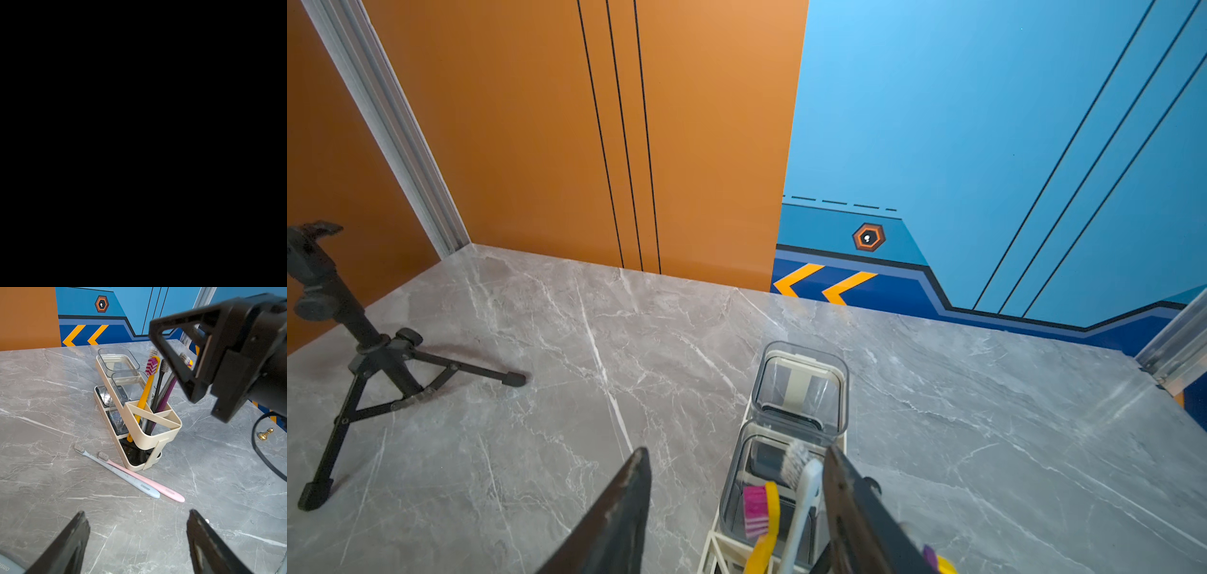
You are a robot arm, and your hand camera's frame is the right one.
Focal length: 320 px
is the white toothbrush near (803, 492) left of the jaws no
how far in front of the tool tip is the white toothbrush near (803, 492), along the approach approx. 21 millimeters
